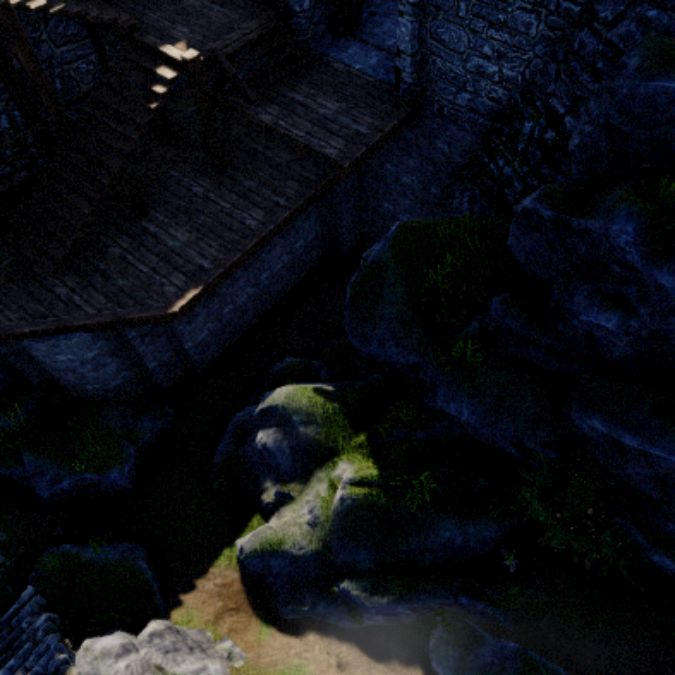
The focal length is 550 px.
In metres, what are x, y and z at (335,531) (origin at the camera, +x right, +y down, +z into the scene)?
(0.04, 3.88, 11.39)

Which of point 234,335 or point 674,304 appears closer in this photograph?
point 674,304

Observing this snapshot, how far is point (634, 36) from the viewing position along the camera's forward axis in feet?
26.9

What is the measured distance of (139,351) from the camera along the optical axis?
13978 mm

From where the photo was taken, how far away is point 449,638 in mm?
10824

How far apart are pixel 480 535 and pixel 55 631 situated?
8487mm

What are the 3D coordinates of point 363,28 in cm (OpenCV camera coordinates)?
(75, -833, 1430)

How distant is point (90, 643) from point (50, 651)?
113 cm

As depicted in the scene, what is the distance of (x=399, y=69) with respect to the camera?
12.3 meters

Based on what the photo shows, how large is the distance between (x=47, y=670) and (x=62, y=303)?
7.16 metres

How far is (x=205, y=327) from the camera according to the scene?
15.1 metres

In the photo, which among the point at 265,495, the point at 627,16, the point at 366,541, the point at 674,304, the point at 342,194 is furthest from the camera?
the point at 342,194

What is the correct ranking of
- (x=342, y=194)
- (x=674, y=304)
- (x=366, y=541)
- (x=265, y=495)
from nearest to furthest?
(x=674, y=304), (x=366, y=541), (x=265, y=495), (x=342, y=194)

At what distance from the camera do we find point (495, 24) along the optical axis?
10.3 meters

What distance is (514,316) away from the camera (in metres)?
9.75

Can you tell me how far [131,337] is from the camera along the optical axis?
44.1 feet

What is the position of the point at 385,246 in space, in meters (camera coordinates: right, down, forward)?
(1.11, -2.02, 11.86)

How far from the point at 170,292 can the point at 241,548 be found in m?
5.91

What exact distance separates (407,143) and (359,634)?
11.5 metres

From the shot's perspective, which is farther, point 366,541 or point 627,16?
point 366,541

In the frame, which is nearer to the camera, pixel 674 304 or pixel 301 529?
pixel 674 304

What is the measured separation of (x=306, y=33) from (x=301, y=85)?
5.67 feet

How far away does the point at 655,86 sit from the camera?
6.98 meters
